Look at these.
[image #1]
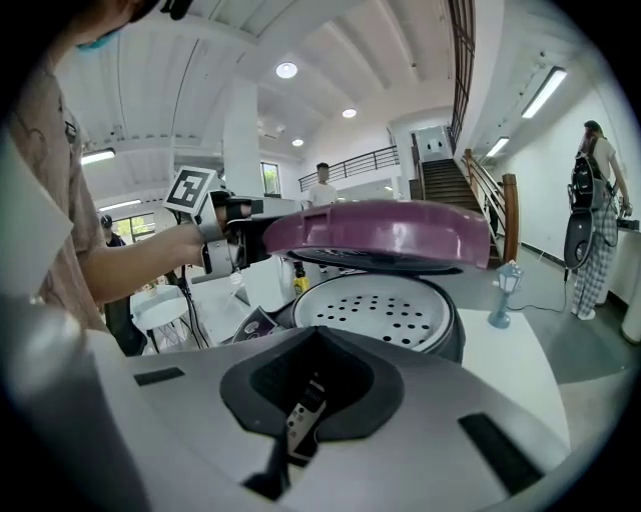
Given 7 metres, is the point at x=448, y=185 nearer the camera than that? yes
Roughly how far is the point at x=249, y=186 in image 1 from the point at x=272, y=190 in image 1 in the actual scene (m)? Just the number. 6.99
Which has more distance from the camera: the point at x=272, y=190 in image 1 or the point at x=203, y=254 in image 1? point at x=272, y=190 in image 1
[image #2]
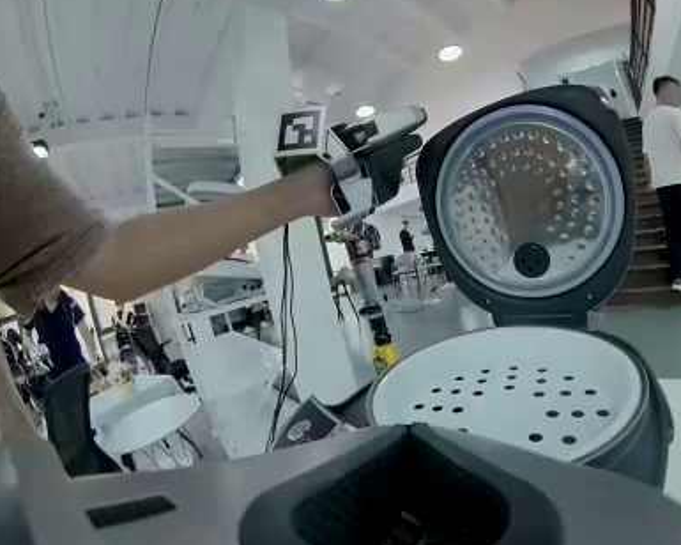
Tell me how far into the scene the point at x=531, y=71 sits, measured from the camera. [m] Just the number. 4.68
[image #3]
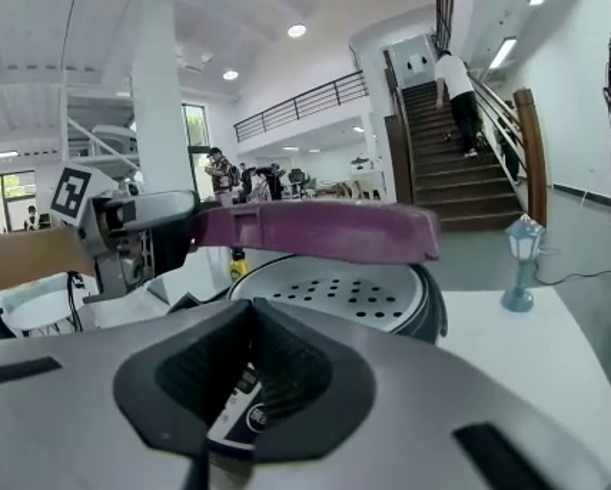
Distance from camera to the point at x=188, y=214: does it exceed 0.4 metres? no
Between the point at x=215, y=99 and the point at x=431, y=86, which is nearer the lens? point at x=431, y=86
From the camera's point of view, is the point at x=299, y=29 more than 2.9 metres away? yes
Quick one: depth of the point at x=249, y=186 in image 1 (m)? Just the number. 1.13
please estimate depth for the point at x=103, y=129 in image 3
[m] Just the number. 0.85
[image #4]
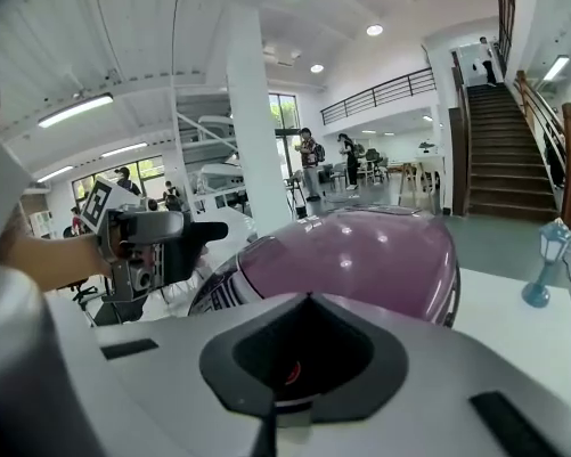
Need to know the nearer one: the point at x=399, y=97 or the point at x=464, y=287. point at x=464, y=287
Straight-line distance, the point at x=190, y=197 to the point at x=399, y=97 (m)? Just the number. 6.89
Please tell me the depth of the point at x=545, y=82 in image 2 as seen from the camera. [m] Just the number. 4.62
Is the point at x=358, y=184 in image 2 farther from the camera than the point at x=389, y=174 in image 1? no
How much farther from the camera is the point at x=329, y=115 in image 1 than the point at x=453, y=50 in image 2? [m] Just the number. 1.02
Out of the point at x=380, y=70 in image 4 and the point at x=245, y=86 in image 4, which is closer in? point at x=245, y=86 in image 4
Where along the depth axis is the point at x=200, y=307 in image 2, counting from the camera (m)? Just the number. 1.33
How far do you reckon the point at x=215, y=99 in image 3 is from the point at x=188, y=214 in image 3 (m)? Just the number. 8.92
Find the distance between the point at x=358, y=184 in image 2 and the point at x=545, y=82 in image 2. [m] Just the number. 7.98
